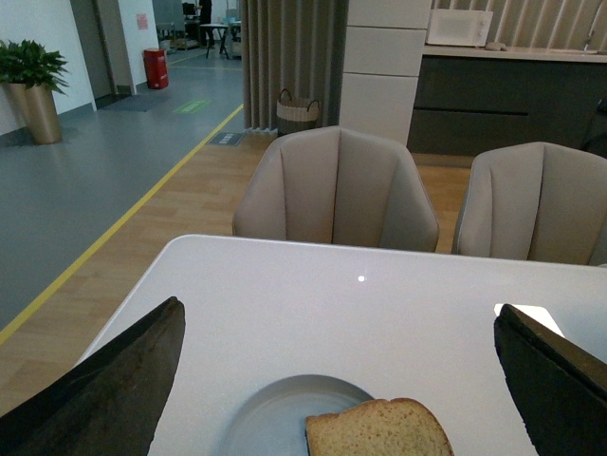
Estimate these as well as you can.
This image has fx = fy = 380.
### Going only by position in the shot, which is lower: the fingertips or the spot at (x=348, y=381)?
The spot at (x=348, y=381)

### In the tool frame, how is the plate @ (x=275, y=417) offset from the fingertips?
41 mm to the left, 344 mm down and 201 mm forward

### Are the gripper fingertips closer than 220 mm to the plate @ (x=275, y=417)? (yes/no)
No

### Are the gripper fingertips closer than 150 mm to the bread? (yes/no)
No

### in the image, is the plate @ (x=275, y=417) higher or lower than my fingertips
Lower

